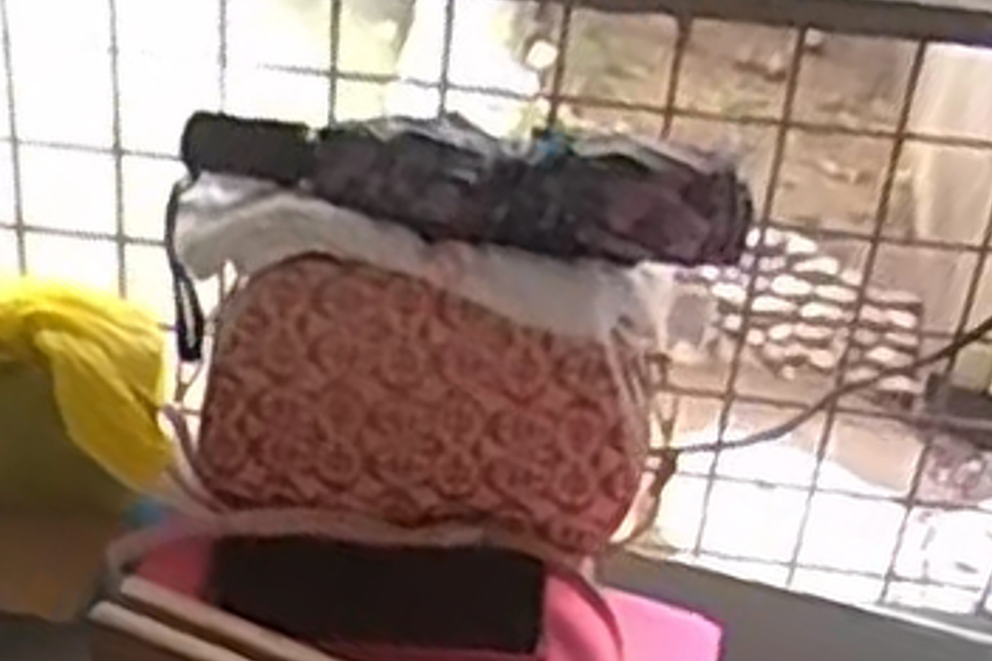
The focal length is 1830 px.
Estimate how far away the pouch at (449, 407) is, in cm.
93.8
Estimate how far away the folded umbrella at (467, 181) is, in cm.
87.1
